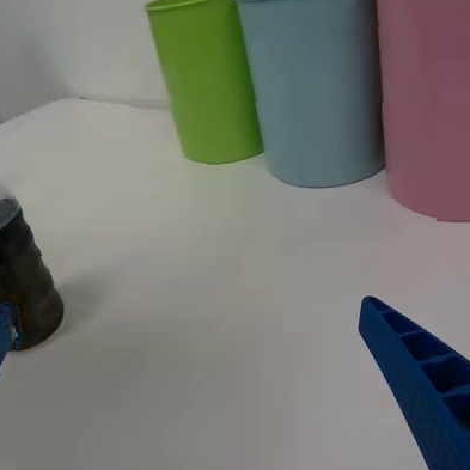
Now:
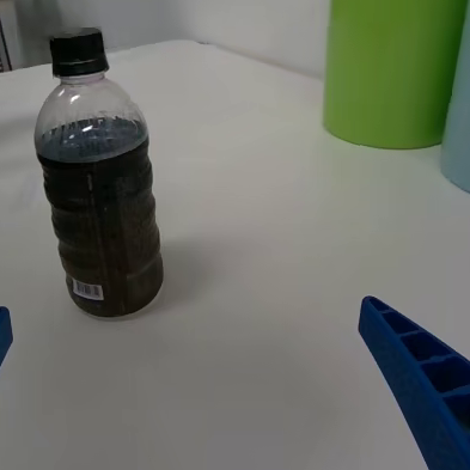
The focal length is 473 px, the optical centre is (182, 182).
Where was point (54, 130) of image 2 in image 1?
out of view
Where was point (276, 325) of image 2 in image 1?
[150, 318]
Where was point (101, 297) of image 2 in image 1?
[16, 334]
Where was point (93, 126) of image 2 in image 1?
out of view
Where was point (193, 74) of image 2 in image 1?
[74, 132]
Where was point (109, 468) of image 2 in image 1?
[41, 446]
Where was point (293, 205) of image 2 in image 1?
[160, 226]
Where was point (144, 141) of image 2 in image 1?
[18, 212]
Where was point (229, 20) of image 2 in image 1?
[96, 77]
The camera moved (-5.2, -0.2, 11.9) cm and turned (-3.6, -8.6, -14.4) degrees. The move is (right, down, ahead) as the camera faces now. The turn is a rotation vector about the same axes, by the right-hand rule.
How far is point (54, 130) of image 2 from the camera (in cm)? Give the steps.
Match in image 1: out of view, so can't triangulate
Depth by eye ≈ 26.2 cm
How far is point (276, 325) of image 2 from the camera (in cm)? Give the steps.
Match in image 1: (150, 318)
Lens distortion: small
With the camera's turn undone = (150, 318) rotated by (3.6, 8.6, 14.4) degrees = (192, 283)
Disparity in x = 192 - 276 = -84 px
Pixels from centre = 192 - 182 = 10 px
Depth = (focal length · move right - pixels from centre · move ahead) / disparity = (473 · (-5.2) - 10 · 11.9) / (-84) = (-2459.6 - 119) / (-84) = -2578.6 / (-84) = 30.7 cm
